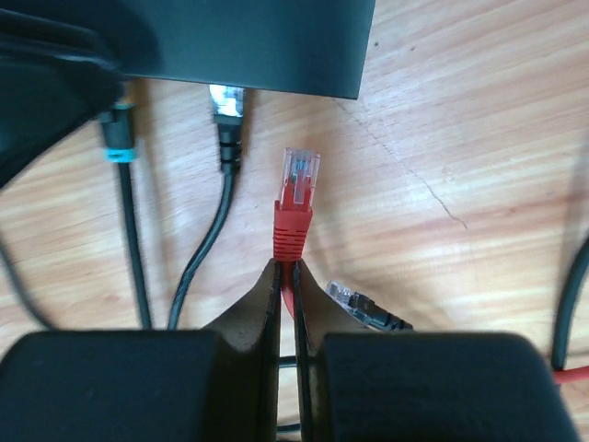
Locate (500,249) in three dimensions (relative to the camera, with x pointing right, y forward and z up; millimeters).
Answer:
(100, 168, -14)

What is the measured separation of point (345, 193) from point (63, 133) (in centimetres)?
10.7

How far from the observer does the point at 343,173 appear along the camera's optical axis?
6.03 inches

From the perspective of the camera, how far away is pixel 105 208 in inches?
6.64

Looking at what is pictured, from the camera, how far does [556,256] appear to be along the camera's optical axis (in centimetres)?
16.8

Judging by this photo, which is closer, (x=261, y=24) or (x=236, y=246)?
(x=261, y=24)

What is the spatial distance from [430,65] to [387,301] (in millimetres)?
116

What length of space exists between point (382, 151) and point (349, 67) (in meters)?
0.047

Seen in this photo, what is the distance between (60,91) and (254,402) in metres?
0.087

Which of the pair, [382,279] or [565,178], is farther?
[382,279]

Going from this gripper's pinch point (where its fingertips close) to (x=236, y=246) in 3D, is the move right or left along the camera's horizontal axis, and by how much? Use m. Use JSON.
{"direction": "left", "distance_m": 0.026}

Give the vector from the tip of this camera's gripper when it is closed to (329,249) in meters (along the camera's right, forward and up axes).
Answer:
(0.020, 0.024, 0.006)

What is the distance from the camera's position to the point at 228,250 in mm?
177

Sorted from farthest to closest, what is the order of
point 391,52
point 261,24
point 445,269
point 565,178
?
1. point 445,269
2. point 565,178
3. point 391,52
4. point 261,24

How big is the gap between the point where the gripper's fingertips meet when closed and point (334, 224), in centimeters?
3.3

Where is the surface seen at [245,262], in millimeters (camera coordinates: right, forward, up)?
(-23, 181, -22)

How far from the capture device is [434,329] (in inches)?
7.90

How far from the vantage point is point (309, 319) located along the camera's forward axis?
8.3 centimetres

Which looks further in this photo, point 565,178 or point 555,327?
point 555,327

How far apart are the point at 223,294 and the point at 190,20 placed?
0.435 feet

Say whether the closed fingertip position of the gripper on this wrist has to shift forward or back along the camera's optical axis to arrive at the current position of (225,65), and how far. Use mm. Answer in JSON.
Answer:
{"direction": "back", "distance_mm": 39}

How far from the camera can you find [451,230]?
6.47 inches

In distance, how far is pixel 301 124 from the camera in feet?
0.471

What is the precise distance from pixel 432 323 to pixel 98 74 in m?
0.189

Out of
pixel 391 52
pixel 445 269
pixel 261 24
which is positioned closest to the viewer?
pixel 261 24

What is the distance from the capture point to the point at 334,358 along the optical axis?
0.034 m

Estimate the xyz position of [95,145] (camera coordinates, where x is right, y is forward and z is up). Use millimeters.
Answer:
(-84, 153, 32)
